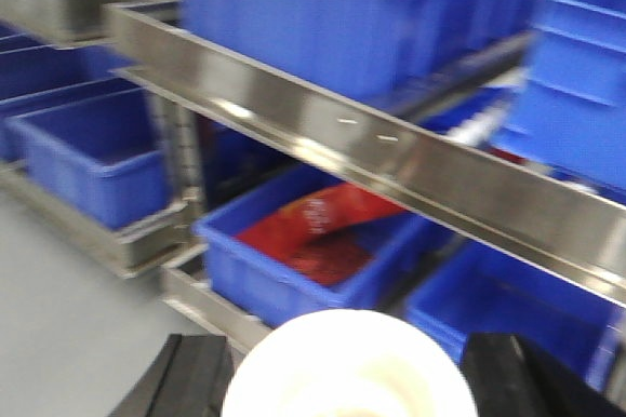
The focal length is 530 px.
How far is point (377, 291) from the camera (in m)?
0.945
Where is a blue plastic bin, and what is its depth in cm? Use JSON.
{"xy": [97, 146], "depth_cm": 144.7}
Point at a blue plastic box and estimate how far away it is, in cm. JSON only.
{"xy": [601, 113], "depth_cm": 51.6}
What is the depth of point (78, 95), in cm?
145.9
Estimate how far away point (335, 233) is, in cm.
133.6
